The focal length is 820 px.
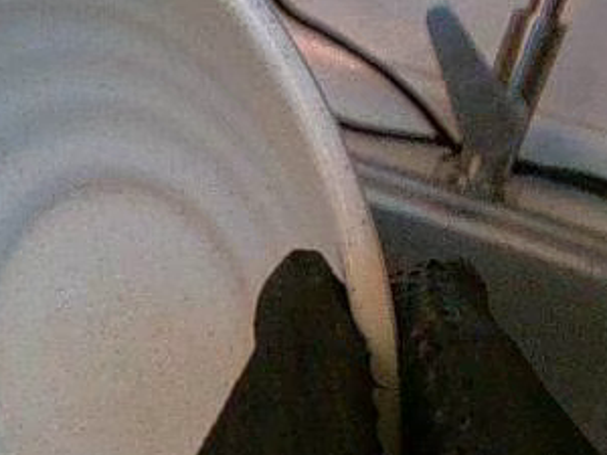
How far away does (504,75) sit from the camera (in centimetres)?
39.7

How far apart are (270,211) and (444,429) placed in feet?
0.199

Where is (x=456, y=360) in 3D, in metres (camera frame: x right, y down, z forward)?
(0.014, 0.012, 0.073)

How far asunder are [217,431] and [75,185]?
96mm

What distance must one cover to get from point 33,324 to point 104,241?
25 mm

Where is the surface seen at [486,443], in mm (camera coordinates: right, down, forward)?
(15, 18, 65)

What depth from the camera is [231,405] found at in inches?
2.79

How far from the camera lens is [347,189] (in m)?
0.080

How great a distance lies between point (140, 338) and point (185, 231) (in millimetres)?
22

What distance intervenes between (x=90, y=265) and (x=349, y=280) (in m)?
0.087

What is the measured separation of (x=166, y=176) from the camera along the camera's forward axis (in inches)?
5.60

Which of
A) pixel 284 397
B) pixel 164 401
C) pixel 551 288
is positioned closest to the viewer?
pixel 284 397

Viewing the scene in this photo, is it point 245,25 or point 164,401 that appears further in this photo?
point 164,401

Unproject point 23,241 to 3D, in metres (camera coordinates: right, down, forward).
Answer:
(-0.056, 0.003, 0.162)

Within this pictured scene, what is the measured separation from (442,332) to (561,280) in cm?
32.3

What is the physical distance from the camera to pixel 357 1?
443 millimetres

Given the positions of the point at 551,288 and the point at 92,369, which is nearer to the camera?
the point at 92,369

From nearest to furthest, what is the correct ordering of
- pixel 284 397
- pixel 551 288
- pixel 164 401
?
1. pixel 284 397
2. pixel 164 401
3. pixel 551 288

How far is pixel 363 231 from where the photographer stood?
80 millimetres

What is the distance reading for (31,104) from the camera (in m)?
0.151

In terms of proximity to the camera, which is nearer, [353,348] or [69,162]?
[353,348]

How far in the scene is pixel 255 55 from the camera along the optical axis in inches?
3.40

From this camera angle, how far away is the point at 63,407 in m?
0.158
